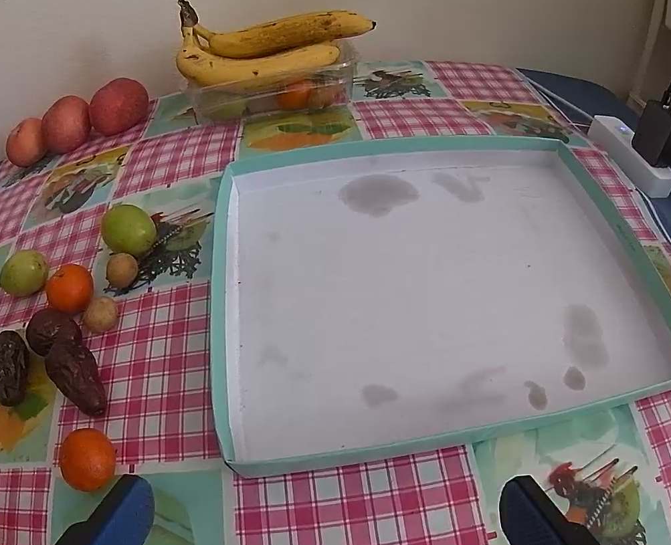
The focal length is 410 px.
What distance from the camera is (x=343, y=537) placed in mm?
161

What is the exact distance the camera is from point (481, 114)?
16.14 inches

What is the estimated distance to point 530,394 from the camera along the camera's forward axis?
0.667 ft

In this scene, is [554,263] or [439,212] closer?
[554,263]

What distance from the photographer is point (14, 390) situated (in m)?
0.21

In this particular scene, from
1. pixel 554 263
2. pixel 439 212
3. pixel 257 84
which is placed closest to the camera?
pixel 554 263

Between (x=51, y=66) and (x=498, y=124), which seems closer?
(x=498, y=124)

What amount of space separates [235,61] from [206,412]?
1.111 feet

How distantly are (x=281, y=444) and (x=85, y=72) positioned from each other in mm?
566

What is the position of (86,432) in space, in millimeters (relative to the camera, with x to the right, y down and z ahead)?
(-134, 79, 177)

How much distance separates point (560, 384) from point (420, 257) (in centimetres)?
12.0

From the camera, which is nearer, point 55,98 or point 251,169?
point 251,169

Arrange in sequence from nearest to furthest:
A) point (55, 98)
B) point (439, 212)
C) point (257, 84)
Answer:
point (439, 212) → point (257, 84) → point (55, 98)

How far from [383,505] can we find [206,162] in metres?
0.32

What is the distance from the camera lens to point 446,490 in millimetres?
174

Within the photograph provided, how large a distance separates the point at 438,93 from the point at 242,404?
1.367 feet

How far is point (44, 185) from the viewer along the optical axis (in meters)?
0.39

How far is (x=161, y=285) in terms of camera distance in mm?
273

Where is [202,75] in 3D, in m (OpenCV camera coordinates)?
(-0.128, -0.204, 0.367)

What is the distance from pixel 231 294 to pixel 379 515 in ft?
0.51

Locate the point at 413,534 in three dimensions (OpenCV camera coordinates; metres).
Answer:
(0.038, 0.119, 0.160)

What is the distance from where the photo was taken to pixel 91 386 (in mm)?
204

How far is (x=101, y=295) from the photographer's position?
0.27 m
